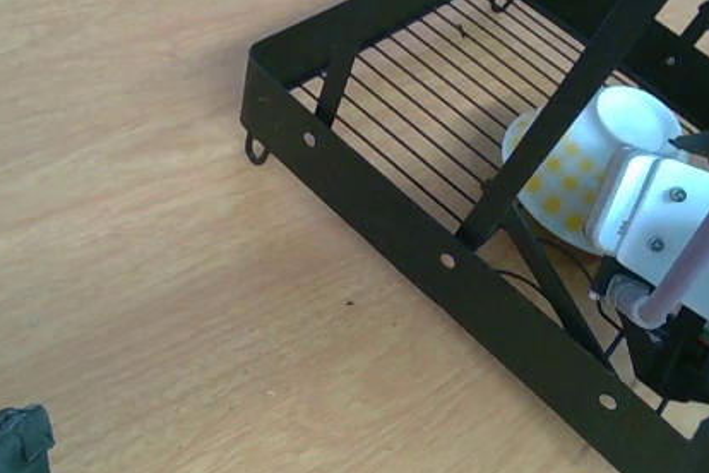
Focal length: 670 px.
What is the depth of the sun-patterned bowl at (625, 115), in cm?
41.3
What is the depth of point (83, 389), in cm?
30.3
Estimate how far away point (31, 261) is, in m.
0.333
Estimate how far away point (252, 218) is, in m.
0.379
